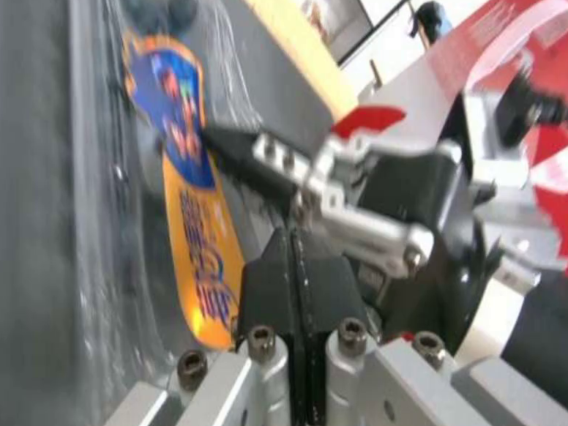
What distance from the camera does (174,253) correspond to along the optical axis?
17.2cm

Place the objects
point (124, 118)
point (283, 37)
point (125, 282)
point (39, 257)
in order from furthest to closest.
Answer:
point (283, 37) > point (124, 118) > point (125, 282) > point (39, 257)

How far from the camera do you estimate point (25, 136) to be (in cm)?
12.8

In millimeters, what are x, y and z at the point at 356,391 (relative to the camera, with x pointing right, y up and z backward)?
(17, -32, -85)

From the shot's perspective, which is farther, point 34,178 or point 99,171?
point 99,171

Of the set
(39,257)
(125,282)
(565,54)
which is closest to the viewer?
(39,257)

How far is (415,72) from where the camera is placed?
1.435ft

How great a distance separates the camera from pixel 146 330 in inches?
5.73

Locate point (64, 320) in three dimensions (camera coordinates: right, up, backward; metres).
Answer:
(-0.075, -0.027, -0.115)

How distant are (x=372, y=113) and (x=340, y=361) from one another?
1.332ft

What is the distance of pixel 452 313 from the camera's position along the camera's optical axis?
5.36 inches

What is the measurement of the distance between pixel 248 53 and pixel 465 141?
249 millimetres

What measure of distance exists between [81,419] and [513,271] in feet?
0.491

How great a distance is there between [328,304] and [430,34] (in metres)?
3.089

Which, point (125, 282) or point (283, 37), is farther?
point (283, 37)

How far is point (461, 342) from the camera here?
134mm

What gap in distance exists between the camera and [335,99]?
641 millimetres

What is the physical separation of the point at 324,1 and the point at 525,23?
2.970 metres

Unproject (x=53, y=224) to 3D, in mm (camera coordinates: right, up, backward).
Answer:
(-85, -3, -124)

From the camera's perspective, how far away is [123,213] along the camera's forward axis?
0.156 metres

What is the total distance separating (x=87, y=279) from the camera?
0.419ft

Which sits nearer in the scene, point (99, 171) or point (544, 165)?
point (99, 171)

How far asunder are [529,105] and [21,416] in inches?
7.88
